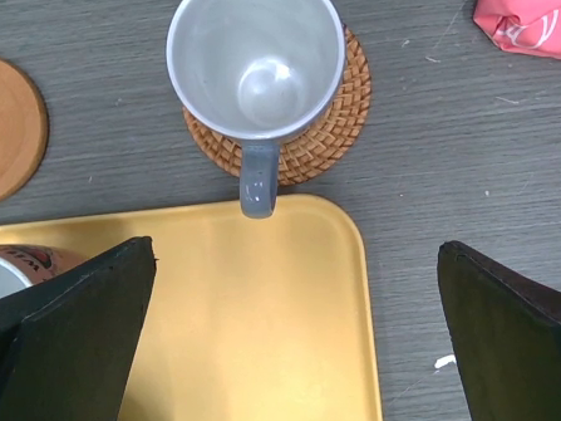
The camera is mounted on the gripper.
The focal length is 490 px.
### Depth of the spot at pixel 352,331 from the viewer?
A) 27.6 centimeters
B) 53.3 centimeters
A)

### Next, the distance between the spot at pixel 299,264 and the spot at pixel 442,388.
A) 6.0 centimeters
B) 10.5 centimeters
B)

### Estimate depth: the spot at pixel 442,388.
A) 3.9 centimeters
B) 14.3 centimeters
C) 7.5 centimeters
D) 27.3 centimeters
D)

### the depth at the spot at pixel 50,52?
A) 29.2 centimeters
B) 18.9 centimeters
A)

### Quick one: depth of the spot at pixel 299,264?
A) 43.1 centimeters
B) 27.8 centimeters
B)

### How far do you reckon the spot at pixel 352,331 is from the spot at pixel 50,52?
A) 12.0 centimeters
B) 23.9 centimeters
B)

